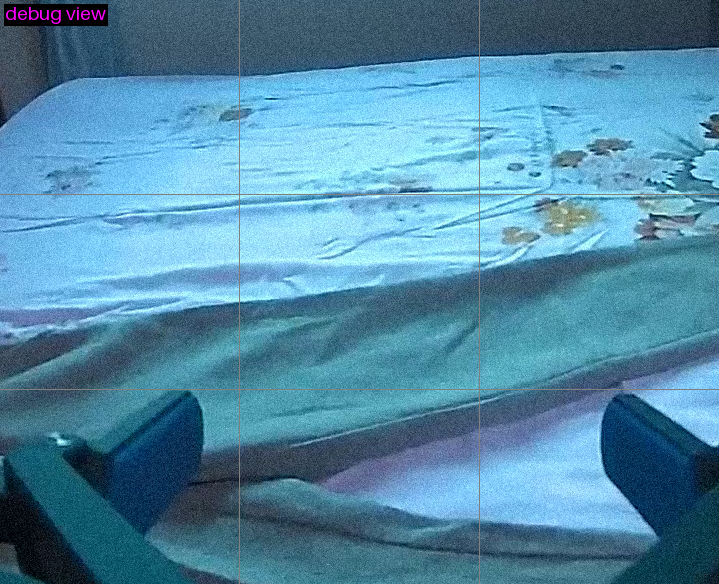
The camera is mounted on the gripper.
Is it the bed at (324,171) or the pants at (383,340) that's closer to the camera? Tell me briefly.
the pants
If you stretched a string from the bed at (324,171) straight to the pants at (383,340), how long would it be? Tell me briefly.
36.2 cm
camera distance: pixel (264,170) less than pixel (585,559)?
No.
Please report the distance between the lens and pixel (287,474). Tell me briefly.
Approximately 46.0 cm.
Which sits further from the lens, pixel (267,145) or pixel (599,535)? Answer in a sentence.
Pixel (267,145) sits farther back.
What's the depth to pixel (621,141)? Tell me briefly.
Close to 87.0 cm.
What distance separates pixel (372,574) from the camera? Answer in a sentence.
The depth is 38.6 cm.
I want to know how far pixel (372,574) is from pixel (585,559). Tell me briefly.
Close to 11.6 cm.
